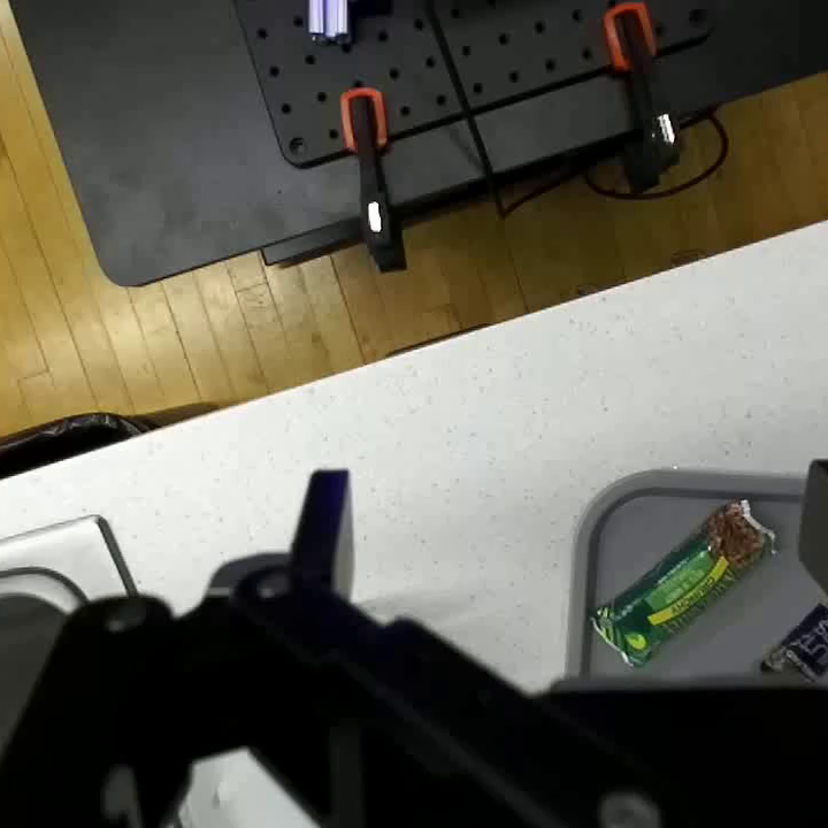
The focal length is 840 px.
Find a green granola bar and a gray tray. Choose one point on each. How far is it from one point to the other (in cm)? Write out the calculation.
Green granola bar: pixel (645, 616), depth ≈ 57.2 cm
Gray tray: pixel (656, 504), depth ≈ 59.0 cm
Difference across the image ≈ 7.6 cm
Depth difference = 59.0 - 57.2 = 1.8 cm
Straight-line distance = √(difference across the image² + depth difference²) = √(7.6² + 1.8²) = 7.8 cm
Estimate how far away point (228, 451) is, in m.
0.593
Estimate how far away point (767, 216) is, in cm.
145.3
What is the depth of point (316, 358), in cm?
148.7
